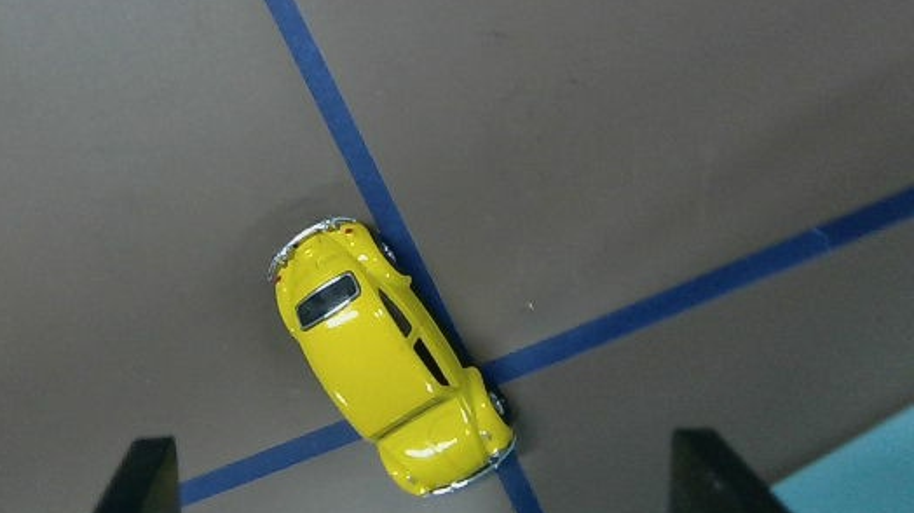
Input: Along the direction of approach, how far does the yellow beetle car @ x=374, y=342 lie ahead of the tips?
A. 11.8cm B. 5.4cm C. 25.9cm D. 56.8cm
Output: A
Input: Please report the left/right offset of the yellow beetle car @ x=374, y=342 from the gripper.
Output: left by 0.7cm
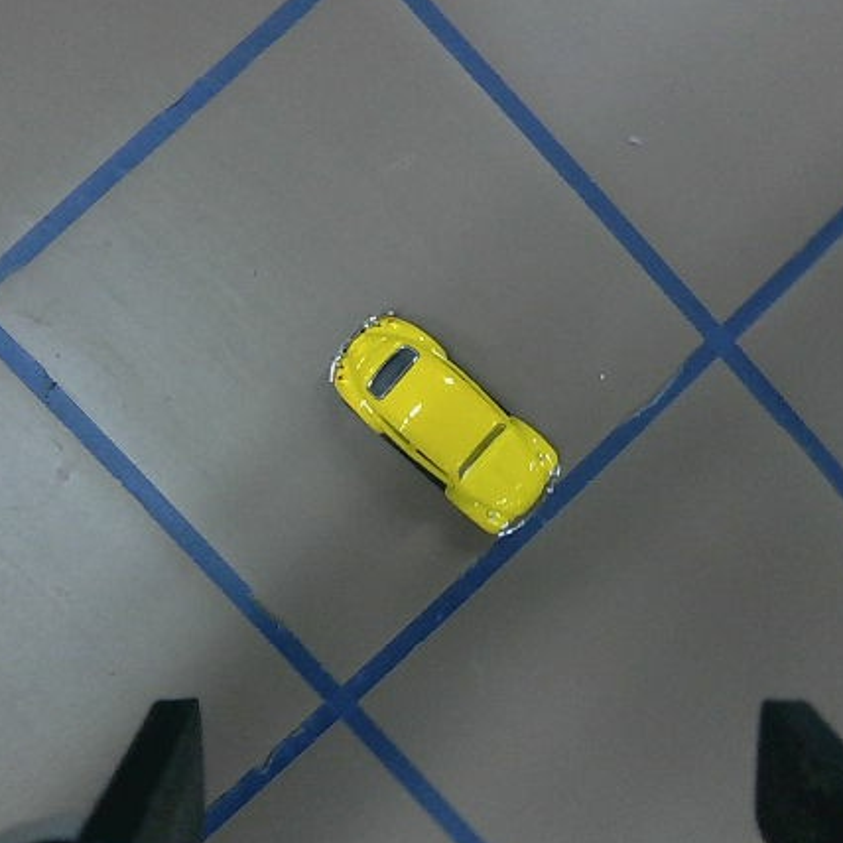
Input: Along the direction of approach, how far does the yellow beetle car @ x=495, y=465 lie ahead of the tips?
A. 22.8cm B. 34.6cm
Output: A
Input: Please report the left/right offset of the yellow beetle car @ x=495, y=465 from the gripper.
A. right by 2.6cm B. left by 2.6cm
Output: A
